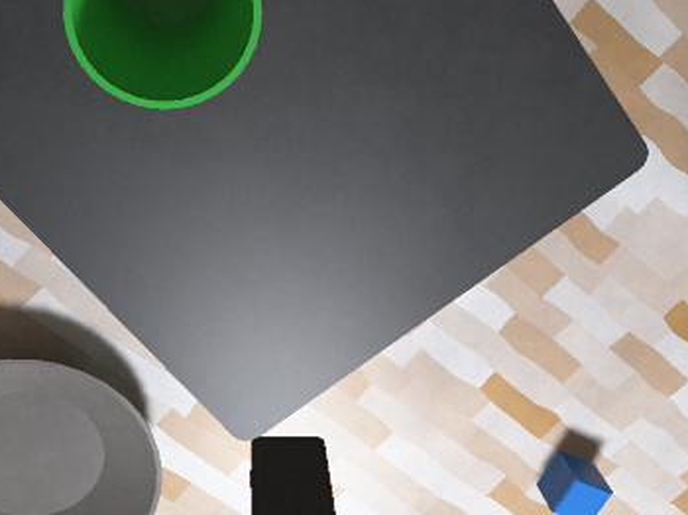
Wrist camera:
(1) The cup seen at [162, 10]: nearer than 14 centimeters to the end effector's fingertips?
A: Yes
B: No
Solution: B: No
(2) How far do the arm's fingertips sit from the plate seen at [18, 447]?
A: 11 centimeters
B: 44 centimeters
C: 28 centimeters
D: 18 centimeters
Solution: B: 44 centimeters
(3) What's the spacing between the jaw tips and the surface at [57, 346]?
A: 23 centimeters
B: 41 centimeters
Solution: B: 41 centimeters
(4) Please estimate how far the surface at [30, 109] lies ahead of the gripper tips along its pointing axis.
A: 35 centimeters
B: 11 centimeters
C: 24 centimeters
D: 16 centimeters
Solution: A: 35 centimeters
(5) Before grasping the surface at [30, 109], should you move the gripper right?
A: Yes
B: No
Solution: B: No
